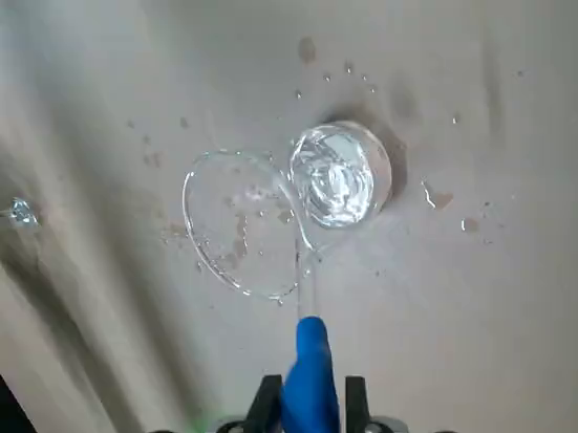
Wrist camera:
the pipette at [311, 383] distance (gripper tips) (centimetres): 2.0
